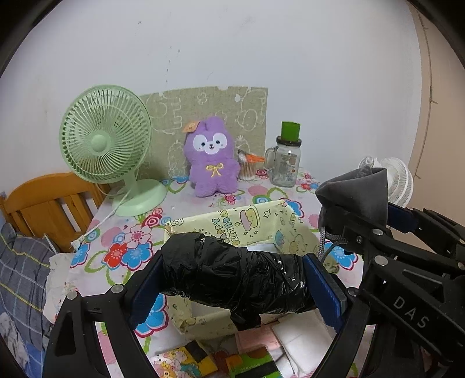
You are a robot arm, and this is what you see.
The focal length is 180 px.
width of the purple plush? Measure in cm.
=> around 12.2 cm
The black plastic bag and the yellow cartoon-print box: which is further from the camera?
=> the yellow cartoon-print box
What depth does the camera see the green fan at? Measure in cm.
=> around 24.7 cm
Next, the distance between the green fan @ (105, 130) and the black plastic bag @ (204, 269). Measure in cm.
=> around 32.0 cm
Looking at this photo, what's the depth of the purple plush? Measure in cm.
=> around 44.6 cm
